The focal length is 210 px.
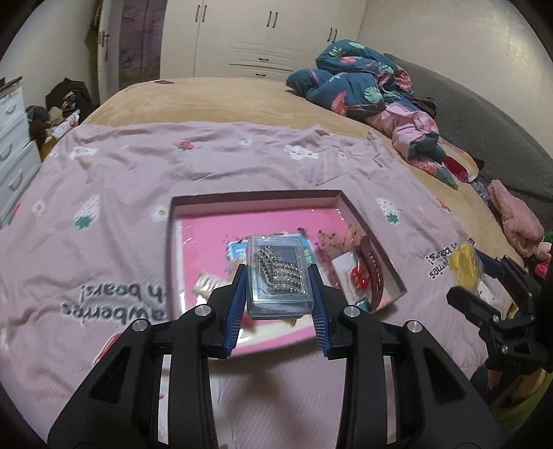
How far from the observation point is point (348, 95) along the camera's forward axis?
0.96 m

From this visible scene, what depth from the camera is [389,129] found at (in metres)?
0.90

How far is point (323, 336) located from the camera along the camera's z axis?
0.07 metres

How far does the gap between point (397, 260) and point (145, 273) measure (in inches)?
15.54

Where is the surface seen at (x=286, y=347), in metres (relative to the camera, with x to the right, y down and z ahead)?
(0.011, 0.144, 0.209)

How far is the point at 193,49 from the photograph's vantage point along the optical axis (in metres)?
1.62

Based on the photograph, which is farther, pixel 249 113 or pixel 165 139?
pixel 249 113

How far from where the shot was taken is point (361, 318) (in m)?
0.07

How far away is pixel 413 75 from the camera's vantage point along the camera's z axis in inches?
51.14

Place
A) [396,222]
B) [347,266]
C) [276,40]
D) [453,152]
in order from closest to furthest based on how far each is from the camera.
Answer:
[347,266]
[396,222]
[453,152]
[276,40]

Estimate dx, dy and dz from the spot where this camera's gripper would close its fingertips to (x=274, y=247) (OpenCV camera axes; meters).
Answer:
(-0.001, -0.019, -0.008)

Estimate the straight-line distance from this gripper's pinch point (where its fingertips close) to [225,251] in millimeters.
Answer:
171

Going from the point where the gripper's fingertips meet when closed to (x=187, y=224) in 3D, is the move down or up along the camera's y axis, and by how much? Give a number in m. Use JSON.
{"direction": "up", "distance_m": 0.029}

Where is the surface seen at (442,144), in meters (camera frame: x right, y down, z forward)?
(1.137, -0.521, 1.060)

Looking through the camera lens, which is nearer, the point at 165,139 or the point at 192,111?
the point at 165,139

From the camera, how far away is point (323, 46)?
1.97 meters

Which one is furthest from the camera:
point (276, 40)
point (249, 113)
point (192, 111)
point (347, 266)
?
point (276, 40)

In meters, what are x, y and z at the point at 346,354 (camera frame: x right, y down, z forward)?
(0.026, 0.049, 0.063)

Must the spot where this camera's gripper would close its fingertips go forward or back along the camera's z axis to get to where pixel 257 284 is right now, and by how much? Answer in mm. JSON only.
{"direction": "back", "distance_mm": 24}

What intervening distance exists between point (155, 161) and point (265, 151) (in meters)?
0.25

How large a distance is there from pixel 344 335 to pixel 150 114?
32.69 inches

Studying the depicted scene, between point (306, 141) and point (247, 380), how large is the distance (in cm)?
55.3

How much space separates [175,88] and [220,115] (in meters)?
0.57

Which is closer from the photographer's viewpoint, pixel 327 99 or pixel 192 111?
pixel 192 111

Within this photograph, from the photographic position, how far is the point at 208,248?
285mm

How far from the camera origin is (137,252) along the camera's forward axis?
0.24m

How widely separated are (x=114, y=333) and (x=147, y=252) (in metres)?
0.12
